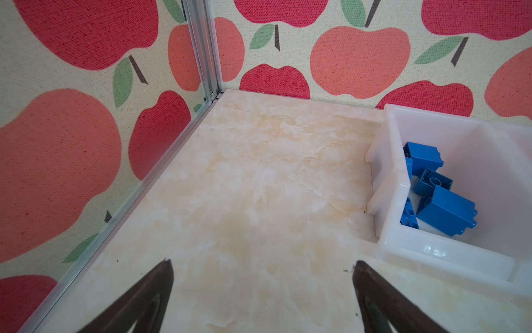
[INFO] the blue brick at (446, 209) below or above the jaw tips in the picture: above
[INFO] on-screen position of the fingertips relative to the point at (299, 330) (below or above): above
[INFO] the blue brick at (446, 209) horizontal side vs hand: right
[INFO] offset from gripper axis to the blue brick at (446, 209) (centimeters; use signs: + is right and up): [21, -5]
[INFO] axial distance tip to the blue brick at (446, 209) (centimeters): 10
